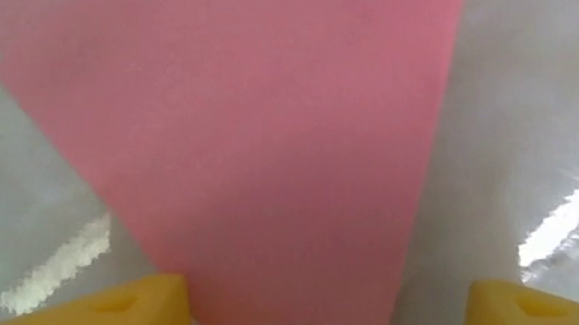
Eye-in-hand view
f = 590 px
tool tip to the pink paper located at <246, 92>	37 mm
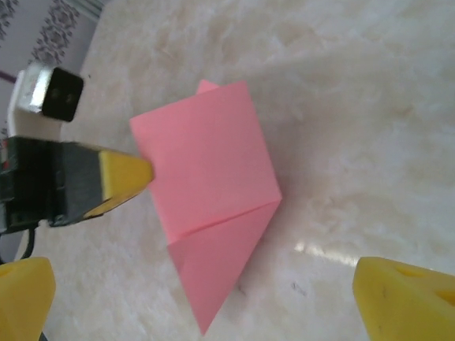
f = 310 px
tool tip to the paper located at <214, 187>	127 mm
